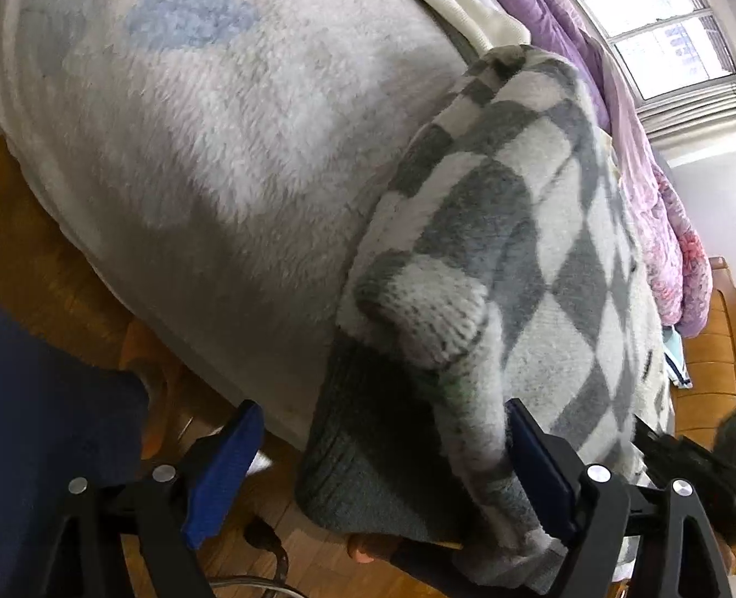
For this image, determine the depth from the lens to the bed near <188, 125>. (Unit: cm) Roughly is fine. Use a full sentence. The bed near <188, 125> has a depth from the camera of 9 centimeters.
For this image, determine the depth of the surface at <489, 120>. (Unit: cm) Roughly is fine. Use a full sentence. The surface at <489, 120> has a depth from the camera of 11 centimeters.
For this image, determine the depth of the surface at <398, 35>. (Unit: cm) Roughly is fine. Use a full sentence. The surface at <398, 35> has a depth from the camera of 17 centimeters.
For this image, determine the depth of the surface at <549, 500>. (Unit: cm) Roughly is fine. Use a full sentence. The surface at <549, 500> has a depth from the camera of 7 centimeters.
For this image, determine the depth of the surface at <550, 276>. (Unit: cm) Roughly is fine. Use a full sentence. The surface at <550, 276> has a depth from the camera of 11 centimeters.
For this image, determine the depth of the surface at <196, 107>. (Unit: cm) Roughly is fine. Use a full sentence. The surface at <196, 107> has a depth from the camera of 9 centimeters.
